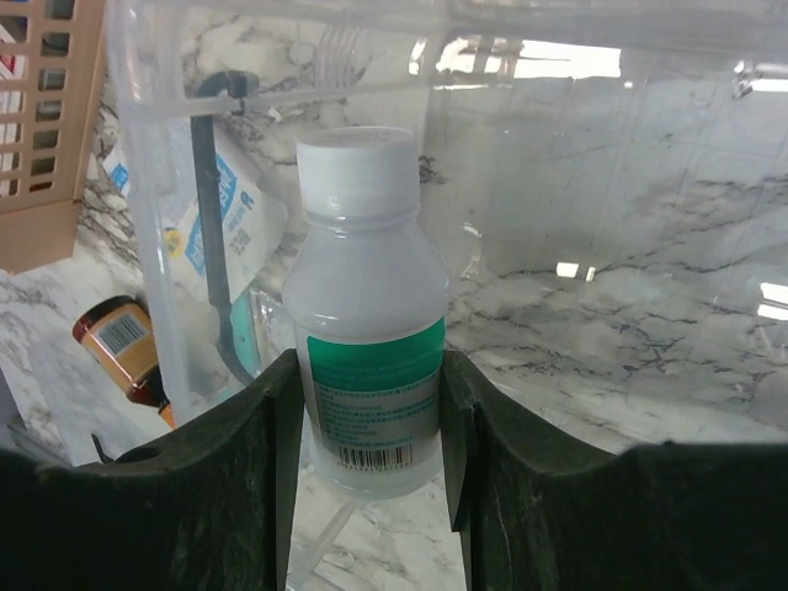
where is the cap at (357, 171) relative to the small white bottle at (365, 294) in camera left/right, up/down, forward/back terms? Left by 0.1 cm; up by 2.7 cm; back by 0.8 cm
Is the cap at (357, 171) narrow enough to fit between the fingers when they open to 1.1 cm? Nope
